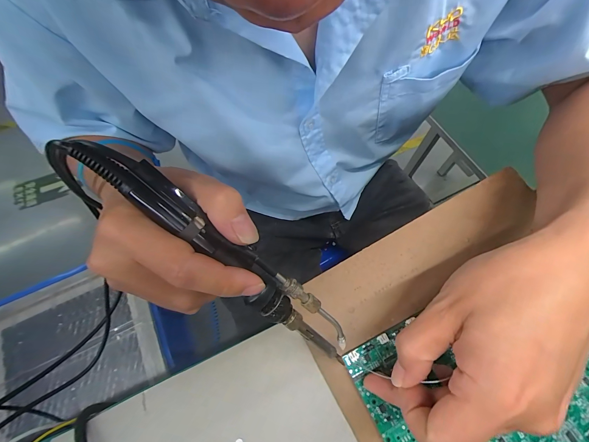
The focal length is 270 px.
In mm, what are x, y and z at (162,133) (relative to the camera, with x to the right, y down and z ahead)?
(-161, -106, 331)

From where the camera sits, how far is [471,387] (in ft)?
0.426

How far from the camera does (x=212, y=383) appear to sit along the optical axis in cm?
21.3

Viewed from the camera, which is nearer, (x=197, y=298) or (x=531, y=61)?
(x=197, y=298)

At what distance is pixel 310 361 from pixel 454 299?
0.123 m

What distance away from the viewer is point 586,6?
7.52 inches

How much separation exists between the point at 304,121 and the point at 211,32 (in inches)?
5.15

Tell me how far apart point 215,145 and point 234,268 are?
0.574 feet

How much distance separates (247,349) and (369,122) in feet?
0.911

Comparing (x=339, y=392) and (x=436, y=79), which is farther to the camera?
(x=436, y=79)

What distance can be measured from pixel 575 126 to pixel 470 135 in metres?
0.599

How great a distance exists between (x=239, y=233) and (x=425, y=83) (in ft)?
0.794

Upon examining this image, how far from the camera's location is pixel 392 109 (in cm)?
31.1

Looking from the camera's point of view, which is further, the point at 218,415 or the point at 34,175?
the point at 34,175

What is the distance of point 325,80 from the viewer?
0.778 ft

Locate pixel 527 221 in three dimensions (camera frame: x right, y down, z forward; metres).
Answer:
(0.231, 0.000, 0.271)

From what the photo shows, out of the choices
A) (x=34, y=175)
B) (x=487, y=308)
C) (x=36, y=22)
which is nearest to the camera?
(x=487, y=308)

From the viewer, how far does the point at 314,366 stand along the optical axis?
22.0cm

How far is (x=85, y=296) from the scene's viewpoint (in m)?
0.698

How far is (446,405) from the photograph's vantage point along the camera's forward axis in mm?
136

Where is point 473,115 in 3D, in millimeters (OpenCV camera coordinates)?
(477, -280, 727)

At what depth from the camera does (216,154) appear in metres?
0.298

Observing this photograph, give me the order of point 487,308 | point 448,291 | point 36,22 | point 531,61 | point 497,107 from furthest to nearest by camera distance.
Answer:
point 497,107 → point 531,61 → point 36,22 → point 448,291 → point 487,308
